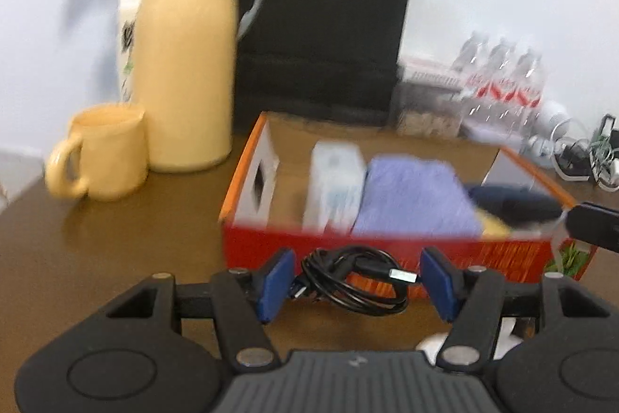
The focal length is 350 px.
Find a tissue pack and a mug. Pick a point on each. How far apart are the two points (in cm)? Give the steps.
Tissue pack: pixel (334, 190), depth ≈ 27.6 cm
Mug: pixel (105, 157), depth ≈ 29.8 cm
Gap across the image ≈ 24.6 cm
Depth gap = 29.8 - 27.6 = 2.2 cm
Total distance = √(gap across the image² + depth gap²) = √(24.6² + 2.2²) = 24.7 cm
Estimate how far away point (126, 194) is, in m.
0.33
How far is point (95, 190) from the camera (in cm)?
30.4
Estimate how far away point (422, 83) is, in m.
0.49
